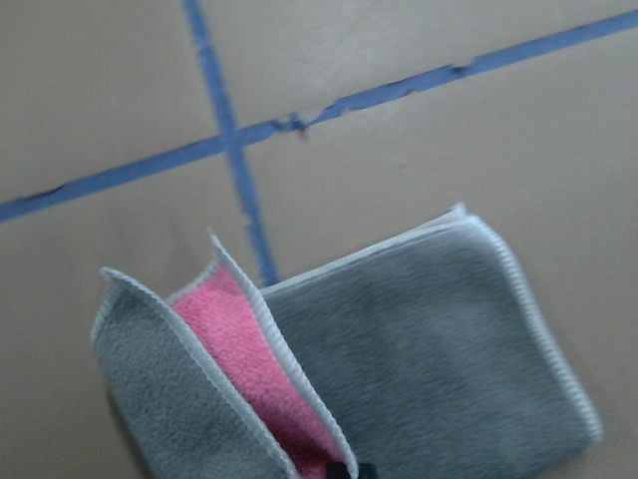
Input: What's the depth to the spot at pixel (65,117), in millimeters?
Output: approximately 253 mm
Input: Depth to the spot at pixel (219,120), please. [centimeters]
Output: approximately 25.2 cm
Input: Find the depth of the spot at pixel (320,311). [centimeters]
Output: approximately 22.1 cm
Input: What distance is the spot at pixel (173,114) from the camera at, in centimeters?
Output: approximately 25.3 cm
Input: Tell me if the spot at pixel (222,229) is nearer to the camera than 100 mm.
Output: nope
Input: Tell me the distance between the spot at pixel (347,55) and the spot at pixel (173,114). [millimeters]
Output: approximately 102 mm
